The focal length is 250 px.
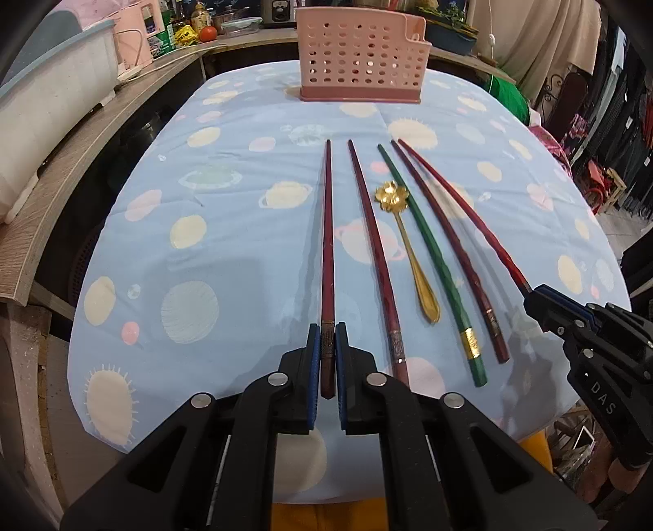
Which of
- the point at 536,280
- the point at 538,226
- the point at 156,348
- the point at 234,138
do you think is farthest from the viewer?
the point at 234,138

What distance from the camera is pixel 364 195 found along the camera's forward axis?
0.204m

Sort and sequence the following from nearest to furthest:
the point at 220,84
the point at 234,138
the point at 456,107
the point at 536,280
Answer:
the point at 536,280
the point at 234,138
the point at 456,107
the point at 220,84

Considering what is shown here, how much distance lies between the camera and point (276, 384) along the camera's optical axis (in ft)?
0.231

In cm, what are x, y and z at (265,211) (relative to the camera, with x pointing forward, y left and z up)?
(19.6, 5.0, 4.3)

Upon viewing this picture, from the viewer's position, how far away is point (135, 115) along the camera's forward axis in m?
0.402

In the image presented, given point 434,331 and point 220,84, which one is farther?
point 220,84

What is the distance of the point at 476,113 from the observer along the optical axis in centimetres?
31.9

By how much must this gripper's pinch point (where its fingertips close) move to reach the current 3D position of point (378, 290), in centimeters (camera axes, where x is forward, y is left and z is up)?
(3.4, -3.4, 1.8)

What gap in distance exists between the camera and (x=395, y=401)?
0.063 metres

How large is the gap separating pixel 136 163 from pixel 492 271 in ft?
2.383

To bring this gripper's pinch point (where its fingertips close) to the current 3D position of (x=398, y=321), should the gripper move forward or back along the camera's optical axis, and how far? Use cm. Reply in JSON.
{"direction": "forward", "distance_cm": 2.3}

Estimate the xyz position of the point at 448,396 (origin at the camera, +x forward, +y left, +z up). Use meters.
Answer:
(0.062, -0.036, -0.039)

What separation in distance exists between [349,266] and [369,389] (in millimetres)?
110

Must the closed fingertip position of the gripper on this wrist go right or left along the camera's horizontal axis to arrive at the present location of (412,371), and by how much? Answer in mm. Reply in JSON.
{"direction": "right", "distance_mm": 52}

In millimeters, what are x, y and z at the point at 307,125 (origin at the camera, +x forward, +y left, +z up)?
(265, 23, 165)

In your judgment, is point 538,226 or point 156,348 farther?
point 538,226

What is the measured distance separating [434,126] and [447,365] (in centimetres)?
29.1

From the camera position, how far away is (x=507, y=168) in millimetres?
242

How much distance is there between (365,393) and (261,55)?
3.033ft

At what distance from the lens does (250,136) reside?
0.254 m

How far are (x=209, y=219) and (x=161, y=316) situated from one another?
0.089 metres

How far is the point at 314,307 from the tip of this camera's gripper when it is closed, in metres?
0.030

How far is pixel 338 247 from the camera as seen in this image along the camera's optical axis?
0.593ft

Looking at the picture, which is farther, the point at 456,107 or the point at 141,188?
the point at 456,107

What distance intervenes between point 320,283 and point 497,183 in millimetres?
231

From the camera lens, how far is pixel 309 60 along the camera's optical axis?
0.250 meters
